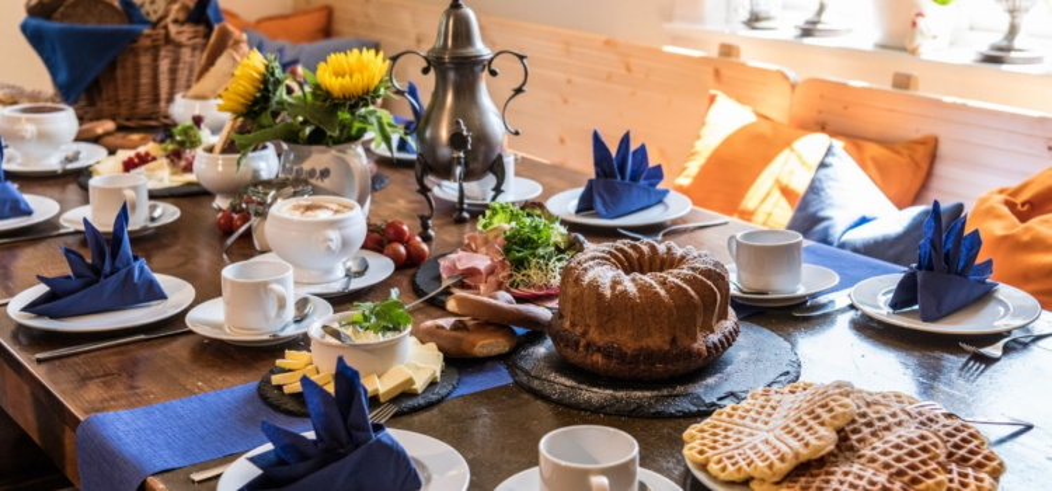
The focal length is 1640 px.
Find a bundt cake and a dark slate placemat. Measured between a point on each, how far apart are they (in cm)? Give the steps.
Bundt cake: at (643, 310), depth ≈ 171.1 cm
Dark slate placemat: at (662, 394), depth ≈ 169.0 cm
Offset across the image ≈ 8.8 cm
Depth offset = 171.1 − 169.0 = 2.1 cm
Distance = √(offset across the image² + depth offset²) = √(8.8² + 2.1²) = 9.0 cm
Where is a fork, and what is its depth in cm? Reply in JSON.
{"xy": [220, 469], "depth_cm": 154.8}
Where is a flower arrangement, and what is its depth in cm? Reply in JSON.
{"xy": [310, 101], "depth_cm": 223.2}
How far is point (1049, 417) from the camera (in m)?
1.65
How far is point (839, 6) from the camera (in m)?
3.57
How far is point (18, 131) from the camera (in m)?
2.64
